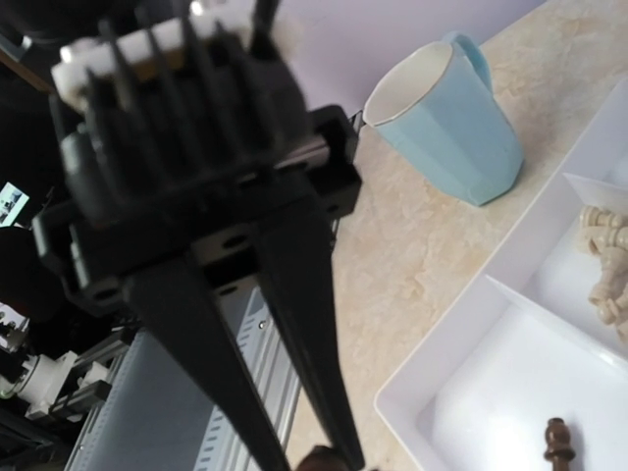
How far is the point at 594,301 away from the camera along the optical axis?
0.24 m

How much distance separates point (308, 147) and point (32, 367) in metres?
1.05

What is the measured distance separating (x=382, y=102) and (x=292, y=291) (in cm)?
27.2

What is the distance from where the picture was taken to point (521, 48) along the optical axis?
47.5cm

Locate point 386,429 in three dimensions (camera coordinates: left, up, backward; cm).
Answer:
(-5.1, -12.9, -31.9)

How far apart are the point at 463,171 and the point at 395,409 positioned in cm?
17.1

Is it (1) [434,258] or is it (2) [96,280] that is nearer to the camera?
(2) [96,280]

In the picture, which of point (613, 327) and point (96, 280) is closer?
point (96, 280)

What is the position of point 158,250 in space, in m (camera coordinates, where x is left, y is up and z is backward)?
(0.040, -0.004, -0.131)

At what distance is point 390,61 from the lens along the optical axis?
625mm

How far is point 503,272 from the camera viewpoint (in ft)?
0.95

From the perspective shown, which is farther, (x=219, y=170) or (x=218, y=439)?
(x=218, y=439)

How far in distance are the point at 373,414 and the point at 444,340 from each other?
84 mm

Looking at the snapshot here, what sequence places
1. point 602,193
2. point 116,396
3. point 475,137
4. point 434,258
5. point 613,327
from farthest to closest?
1. point 116,396
2. point 434,258
3. point 475,137
4. point 602,193
5. point 613,327

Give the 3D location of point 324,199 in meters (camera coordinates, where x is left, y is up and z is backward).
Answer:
(-0.005, 0.012, -0.164)

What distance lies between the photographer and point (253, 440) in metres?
0.13

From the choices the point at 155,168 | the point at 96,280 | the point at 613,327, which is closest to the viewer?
the point at 155,168

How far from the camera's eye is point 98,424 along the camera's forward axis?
0.76m

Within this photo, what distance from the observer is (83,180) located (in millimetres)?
60

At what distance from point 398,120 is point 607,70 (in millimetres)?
192

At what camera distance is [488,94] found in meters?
0.34

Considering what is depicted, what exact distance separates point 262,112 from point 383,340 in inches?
13.18

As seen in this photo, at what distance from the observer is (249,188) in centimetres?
13.9
